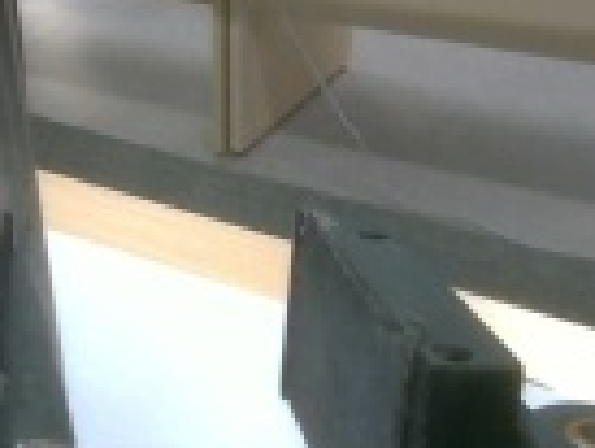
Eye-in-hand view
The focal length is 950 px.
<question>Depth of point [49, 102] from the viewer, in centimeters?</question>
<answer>approximately 221.0 cm</answer>
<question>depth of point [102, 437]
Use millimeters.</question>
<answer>approximately 443 mm</answer>
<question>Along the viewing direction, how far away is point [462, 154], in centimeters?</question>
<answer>approximately 203.4 cm</answer>
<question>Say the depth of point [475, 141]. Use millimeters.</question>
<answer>approximately 2082 mm</answer>
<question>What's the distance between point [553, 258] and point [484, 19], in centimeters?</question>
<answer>approximately 42.0 cm</answer>
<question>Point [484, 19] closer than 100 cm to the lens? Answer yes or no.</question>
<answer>no</answer>
